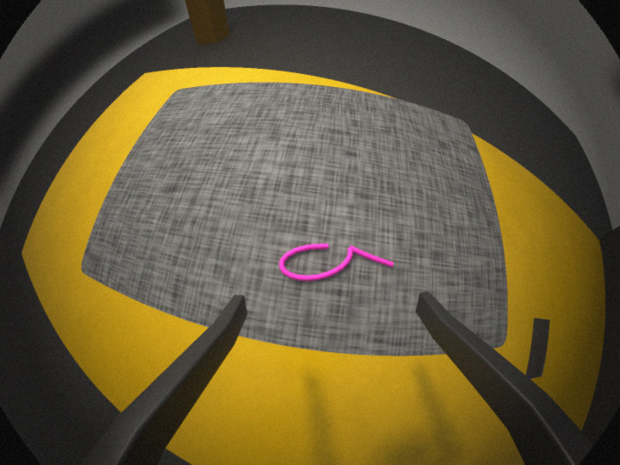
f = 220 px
Please tell me whether the spot at pixel x=283, y=222 or the spot at pixel x=413, y=87 is farther from the camera.
spot at pixel x=413, y=87
What's the 3D distance the spot at pixel x=466, y=281 to the card at x=535, y=336? Report lengths in inches. A rough figure will do. Number only.
6
Guess how far the card at x=535, y=336 is from the lens. Report lengths in inches. A rough figure will do. Number only.
6
Tell which is farther away: the spot at pixel x=79, y=259 or the spot at pixel x=399, y=395.
spot at pixel x=79, y=259
So how far away from us is the spot at pixel x=285, y=176 in this picture? Report lengths in inches. A rough figure will do. Number only.
9
What's the z-distance of the spot at pixel x=466, y=281 from the camera? Report lengths in inches. A rough figure will do. Number only.
8
What is the distance between the camera and the spot at pixel x=101, y=265? Report lengths in inches. A rough figure will do. Number only.
7
